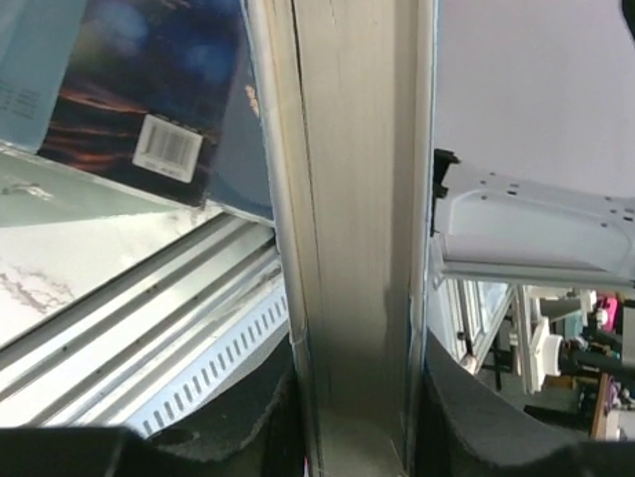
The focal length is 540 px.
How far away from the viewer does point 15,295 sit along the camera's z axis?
35.0 centimetres

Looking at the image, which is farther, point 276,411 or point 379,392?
point 379,392

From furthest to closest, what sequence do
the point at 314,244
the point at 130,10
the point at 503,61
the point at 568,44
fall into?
the point at 503,61
the point at 568,44
the point at 130,10
the point at 314,244

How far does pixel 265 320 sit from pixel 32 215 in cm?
25.8

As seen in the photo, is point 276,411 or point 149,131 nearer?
point 276,411

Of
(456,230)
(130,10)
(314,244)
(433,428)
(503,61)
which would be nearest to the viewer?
(433,428)

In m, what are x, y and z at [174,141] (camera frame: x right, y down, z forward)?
(-0.086, -0.059, 0.338)

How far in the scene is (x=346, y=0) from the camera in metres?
0.074

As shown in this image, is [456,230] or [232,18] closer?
[232,18]

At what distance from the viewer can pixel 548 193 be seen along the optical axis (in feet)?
1.588

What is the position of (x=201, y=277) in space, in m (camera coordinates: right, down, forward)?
(-0.099, 0.034, 0.476)

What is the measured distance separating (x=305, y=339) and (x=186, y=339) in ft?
1.246

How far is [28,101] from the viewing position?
0.288 meters

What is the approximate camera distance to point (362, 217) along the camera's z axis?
0.090m

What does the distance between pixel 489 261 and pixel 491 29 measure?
14.37 inches

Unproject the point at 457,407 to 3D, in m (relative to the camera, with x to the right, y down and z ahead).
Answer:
(0.021, 0.025, 0.079)

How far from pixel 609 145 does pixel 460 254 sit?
0.967 feet

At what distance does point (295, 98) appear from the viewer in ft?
0.267

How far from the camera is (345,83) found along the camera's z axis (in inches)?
3.12

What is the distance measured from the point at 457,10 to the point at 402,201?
0.743 meters

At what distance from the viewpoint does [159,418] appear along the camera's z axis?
0.440 meters

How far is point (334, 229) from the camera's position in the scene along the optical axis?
9.1cm

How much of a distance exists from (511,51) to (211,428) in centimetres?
76.5
